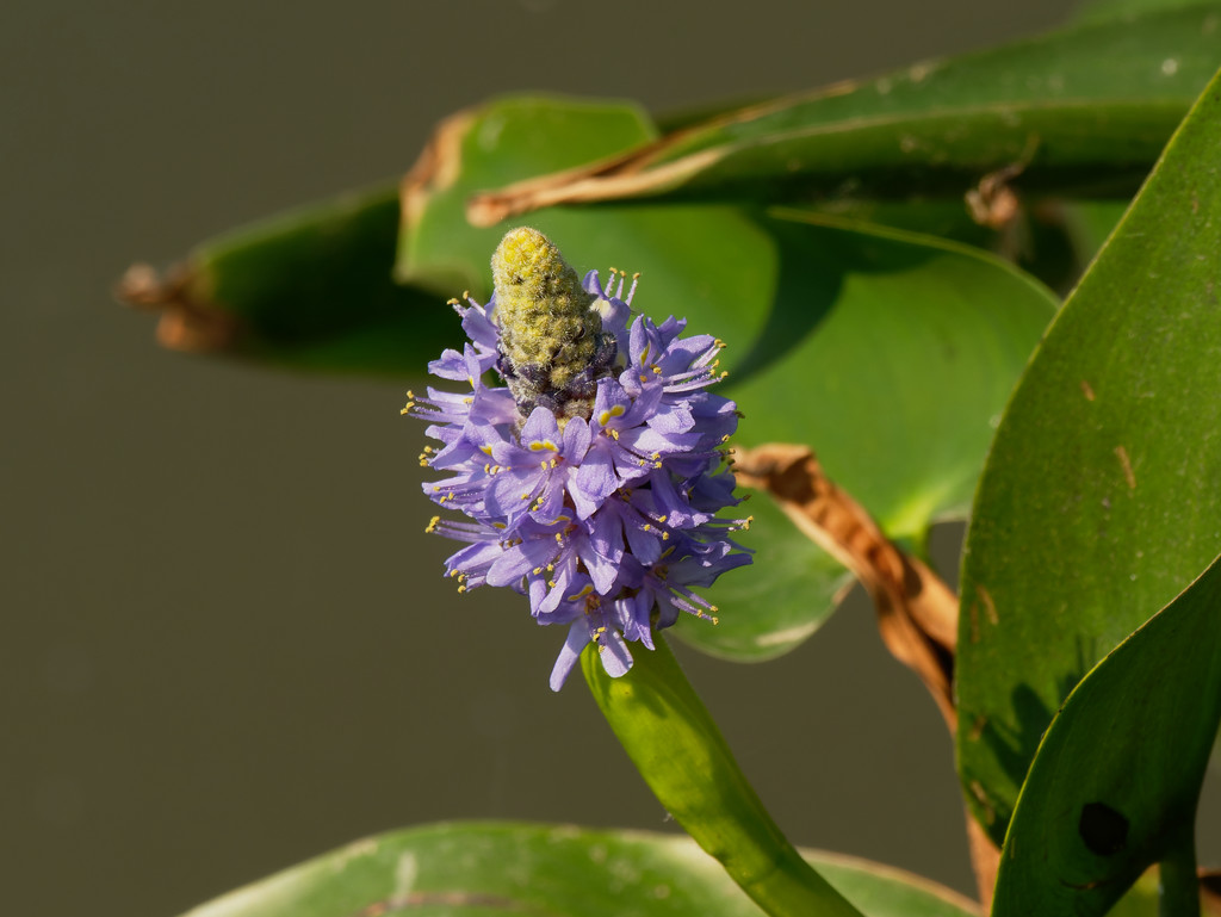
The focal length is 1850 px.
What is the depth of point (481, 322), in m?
0.24
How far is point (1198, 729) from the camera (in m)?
0.25
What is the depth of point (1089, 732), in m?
0.24
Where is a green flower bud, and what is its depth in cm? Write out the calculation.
Position in the image: (546, 327)
Opposite edges: (519, 230), (570, 415)
Size in pixels = sqrt((570 - 519)^2 + (415 - 230)^2) = 192 px
Actual size: about 2.4 cm
Depth = focal length * actual size / size in pixels = 1850 * 2.4 / 192 = 23.1 cm
